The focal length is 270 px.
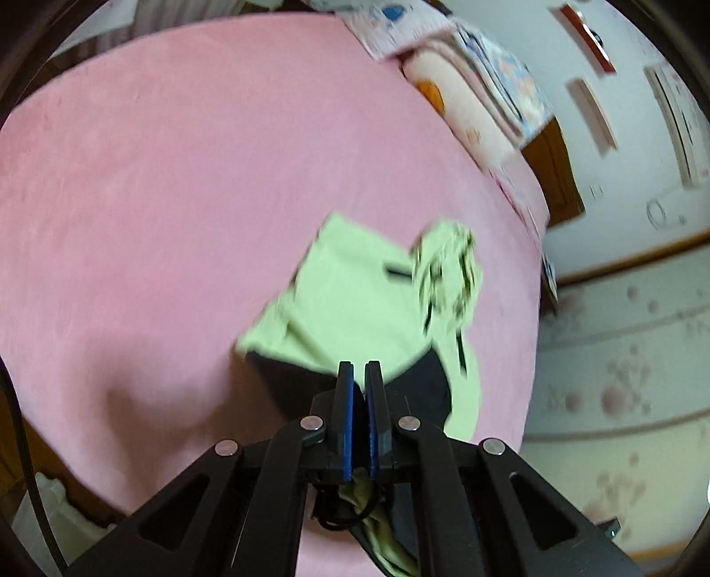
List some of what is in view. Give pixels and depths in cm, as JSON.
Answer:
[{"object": "pink bed", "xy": [155, 177], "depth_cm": 29.5}]

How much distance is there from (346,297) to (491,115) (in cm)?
103.6

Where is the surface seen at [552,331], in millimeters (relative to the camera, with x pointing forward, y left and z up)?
(1651, -1468, -230)

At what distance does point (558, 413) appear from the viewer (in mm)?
1186

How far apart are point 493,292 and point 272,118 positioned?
2.770 feet

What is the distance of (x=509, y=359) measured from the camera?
877 mm

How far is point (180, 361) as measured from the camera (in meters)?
0.282

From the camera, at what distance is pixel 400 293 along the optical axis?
1.756 ft

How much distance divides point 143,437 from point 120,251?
232 millimetres

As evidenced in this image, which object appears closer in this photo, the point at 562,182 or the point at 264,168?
the point at 264,168

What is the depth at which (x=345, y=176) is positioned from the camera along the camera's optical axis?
1.756 ft

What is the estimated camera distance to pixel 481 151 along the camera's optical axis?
0.984 meters

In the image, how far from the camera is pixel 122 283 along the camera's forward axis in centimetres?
25.1

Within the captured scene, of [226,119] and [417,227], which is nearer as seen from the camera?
[226,119]

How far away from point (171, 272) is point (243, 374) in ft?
0.538

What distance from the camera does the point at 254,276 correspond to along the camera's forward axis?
371 mm

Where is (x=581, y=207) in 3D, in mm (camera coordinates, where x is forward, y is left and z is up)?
(1295, -1522, 619)

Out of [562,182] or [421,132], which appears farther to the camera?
[562,182]
